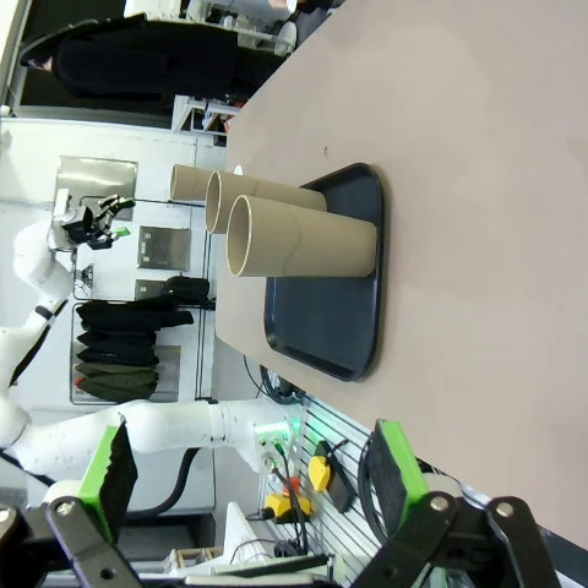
Compute the real length of the cup at <277, 239>.

6.7 in

Now find how far the cup at <277, 239> is from the black tray at <320, 319>.

8.5 in

Please check if the cup at <277, 239>'s width goes beyond 1.2 in. Return a boolean.

true

How far is the black tray from me, looking through this camera?

24.2 in

How far off is the cup at <277, 239> from whoever took this picture?

17.0 in

